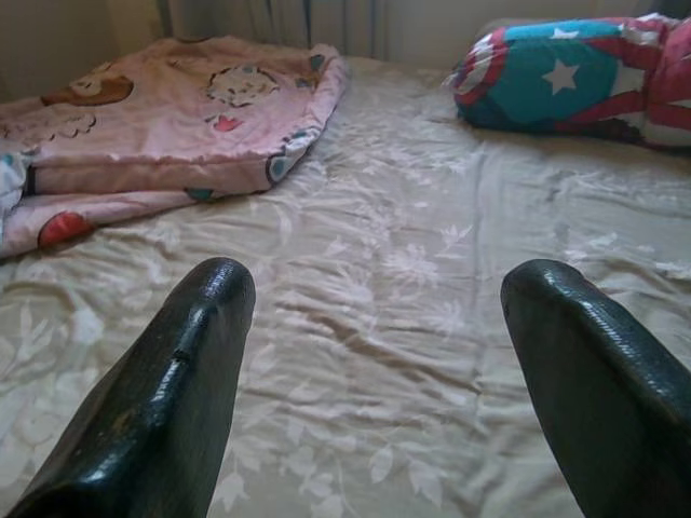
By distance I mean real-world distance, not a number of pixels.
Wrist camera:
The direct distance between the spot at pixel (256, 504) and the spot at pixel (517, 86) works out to 34 inches.
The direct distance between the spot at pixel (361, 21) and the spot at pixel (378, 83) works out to 10 inches.
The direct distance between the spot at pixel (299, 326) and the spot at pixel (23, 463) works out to 10 inches.
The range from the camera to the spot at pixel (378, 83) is 44 inches.
